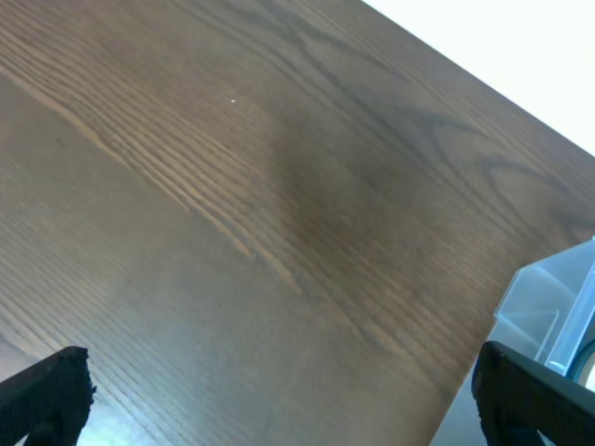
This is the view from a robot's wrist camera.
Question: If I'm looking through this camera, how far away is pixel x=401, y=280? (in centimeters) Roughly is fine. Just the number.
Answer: 42

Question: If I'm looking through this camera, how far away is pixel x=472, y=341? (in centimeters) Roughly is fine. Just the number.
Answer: 42

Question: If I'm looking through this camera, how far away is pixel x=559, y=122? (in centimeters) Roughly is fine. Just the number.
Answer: 50

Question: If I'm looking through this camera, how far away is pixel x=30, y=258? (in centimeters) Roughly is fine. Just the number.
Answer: 36

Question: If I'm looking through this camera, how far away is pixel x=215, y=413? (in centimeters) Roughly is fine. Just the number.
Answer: 36

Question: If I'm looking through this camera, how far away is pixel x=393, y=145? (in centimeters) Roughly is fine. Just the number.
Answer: 46

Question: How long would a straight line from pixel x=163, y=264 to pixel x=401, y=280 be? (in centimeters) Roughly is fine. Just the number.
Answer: 24

